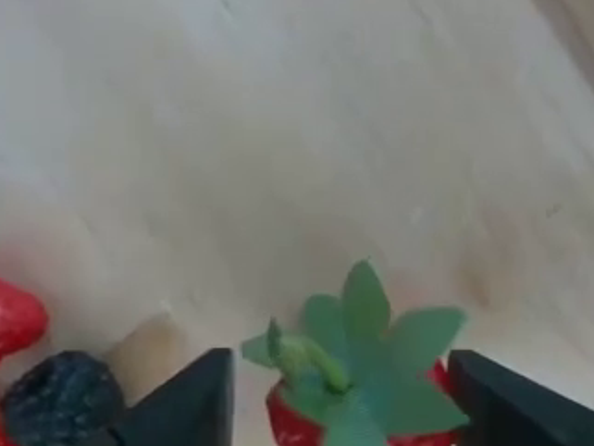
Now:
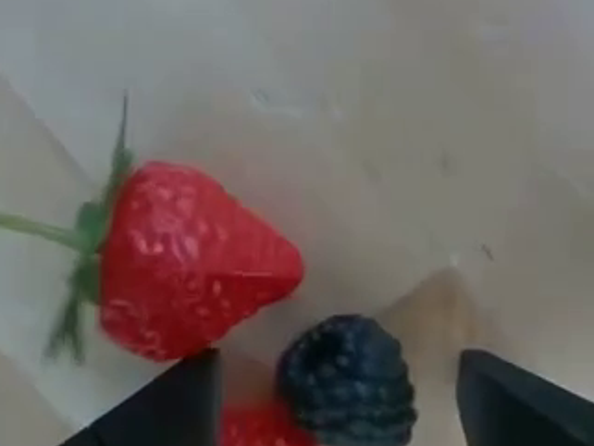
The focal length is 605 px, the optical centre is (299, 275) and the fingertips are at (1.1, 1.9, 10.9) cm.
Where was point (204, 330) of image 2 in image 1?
out of view
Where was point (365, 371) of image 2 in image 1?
[63, 401]
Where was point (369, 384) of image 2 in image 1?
[65, 412]
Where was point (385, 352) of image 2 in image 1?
[89, 384]
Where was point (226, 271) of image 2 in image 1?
out of view
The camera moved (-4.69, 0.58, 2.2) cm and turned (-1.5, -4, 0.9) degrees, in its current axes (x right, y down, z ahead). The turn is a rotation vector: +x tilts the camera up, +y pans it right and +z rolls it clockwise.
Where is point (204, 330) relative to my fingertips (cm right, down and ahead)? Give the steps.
In image 1: out of view, so can't triangulate
Depth by eye ≈ 10.2 cm
Right of the camera = (x − centre x) × depth ÷ focal length = (204 − 299) × 10.2 ÷ 605 = -1.6 cm
Down from the camera = (y − centre y) × depth ÷ focal length = (330 − 275) × 10.2 ÷ 605 = 0.9 cm
From the fingertips = (right, down, depth) − fingertips = (-1.6, 0.9, 10.2) − (1.1, 1.9, 10.9) = (-2.7, -1.0, -0.7) cm
Is that point where the fingertips would close? maybe
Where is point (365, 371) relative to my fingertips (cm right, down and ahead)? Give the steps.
In image 1: (63, 401)
Lens distortion: small
Corrected for the turn = (63, 401) rotated by (1.5, 4, -0.9) degrees = (113, 385)
Parallax in x = 113 − 365 = -252 px
Pixels from centre = 113 − 299 = -186 px
Depth = (focal length × move right − pixels from centre × move ahead) ÷ parallax = (605 × (-4.69) − (-186) × 2.2) ÷ (-252) = (-2837.45 − (-409.2)) ÷ (-252) = -2428.25 ÷ (-252) = 9.6 cm
Right of the camera = (x − centre x) × depth ÷ focal length = (365 − 299) × 9.6 ÷ 605 = 1.0 cm
Down from the camera = (y − centre y) × depth ÷ focal length = (371 − 275) × 9.6 ÷ 605 = 1.5 cm
From the fingertips = (right, down, depth) − fingertips = (1.0, 1.5, 9.6) − (1.1, 1.9, 10.9) = (-0.1, -0.4, -1.3) cm
Is that point where the fingertips would close? yes
